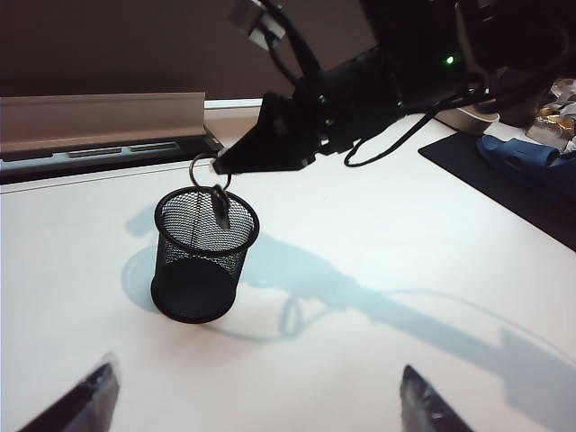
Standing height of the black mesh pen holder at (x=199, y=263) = 10 cm.
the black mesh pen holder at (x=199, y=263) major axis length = 13 cm.
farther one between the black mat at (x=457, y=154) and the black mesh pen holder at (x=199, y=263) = The black mat.
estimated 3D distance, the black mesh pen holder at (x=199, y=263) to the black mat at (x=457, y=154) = 70 cm.
